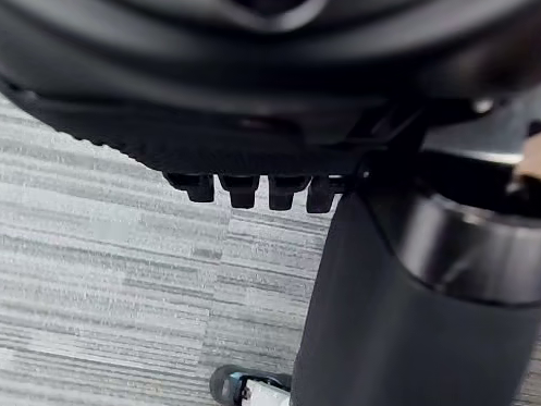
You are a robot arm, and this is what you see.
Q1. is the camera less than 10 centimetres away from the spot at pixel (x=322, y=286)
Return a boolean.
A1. True

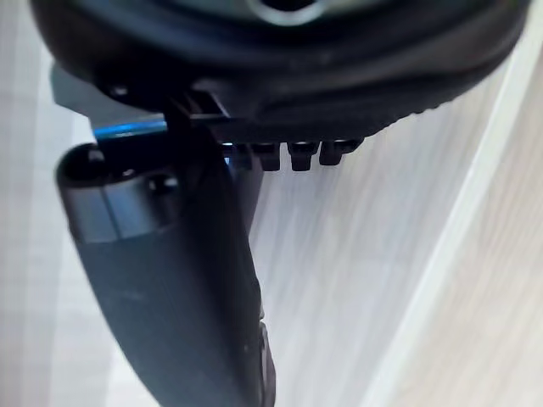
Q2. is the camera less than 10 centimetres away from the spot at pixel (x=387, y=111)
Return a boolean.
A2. True

